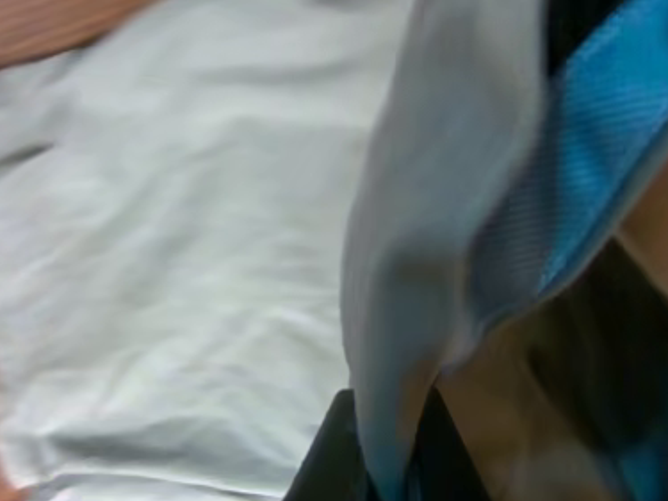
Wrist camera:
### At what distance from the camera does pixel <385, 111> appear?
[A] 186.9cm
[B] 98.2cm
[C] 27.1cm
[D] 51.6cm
C

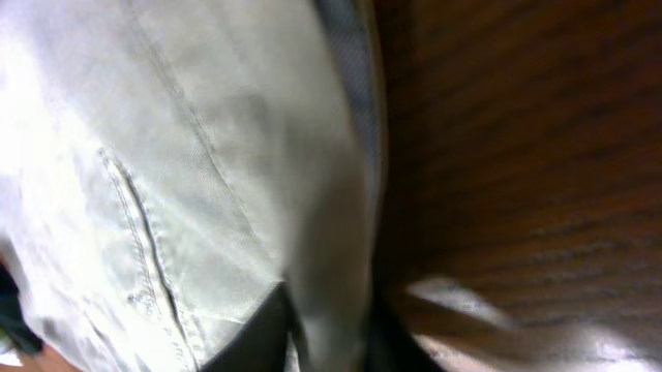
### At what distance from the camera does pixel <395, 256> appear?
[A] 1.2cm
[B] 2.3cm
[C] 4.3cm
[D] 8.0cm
D

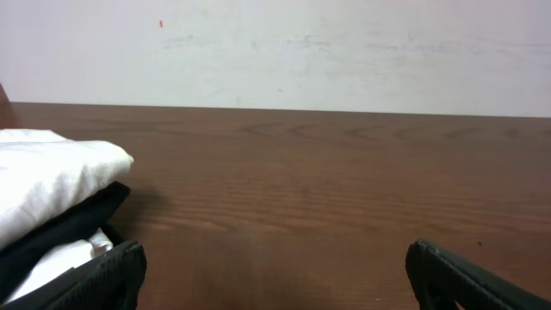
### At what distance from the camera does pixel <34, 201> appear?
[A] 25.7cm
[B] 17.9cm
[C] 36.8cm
B

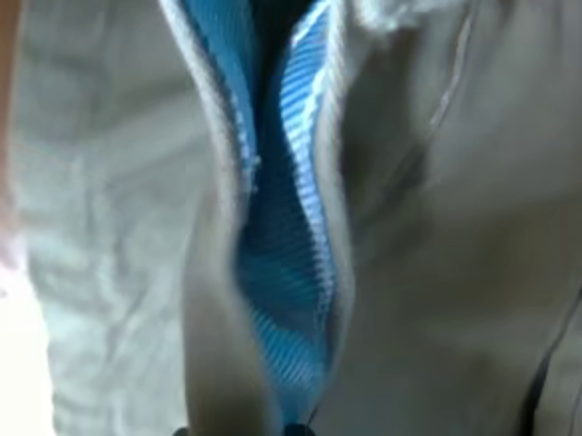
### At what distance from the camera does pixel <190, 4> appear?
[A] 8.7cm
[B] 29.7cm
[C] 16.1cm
C

